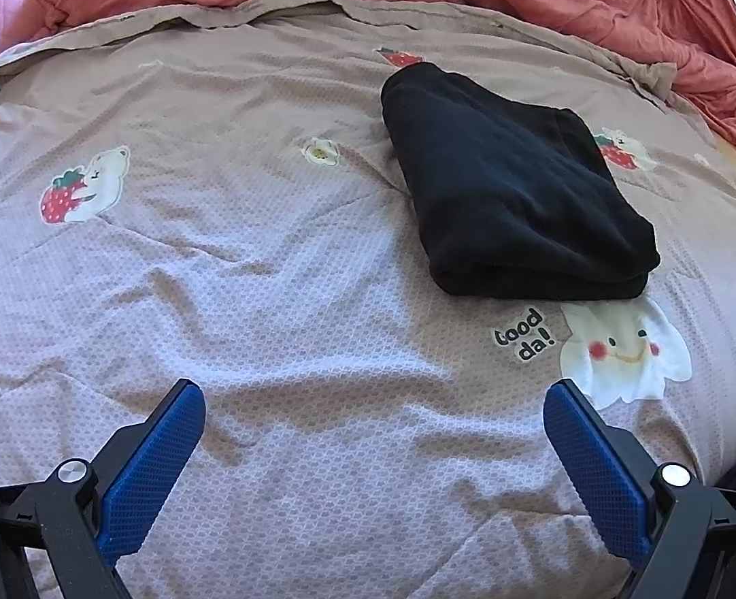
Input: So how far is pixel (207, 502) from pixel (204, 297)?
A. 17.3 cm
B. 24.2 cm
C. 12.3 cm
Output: C
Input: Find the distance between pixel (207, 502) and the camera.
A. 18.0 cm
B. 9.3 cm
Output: A
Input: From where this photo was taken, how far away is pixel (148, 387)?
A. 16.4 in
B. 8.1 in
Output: B
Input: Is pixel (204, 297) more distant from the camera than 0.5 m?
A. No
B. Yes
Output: A
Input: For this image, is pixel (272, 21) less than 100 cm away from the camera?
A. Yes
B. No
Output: A
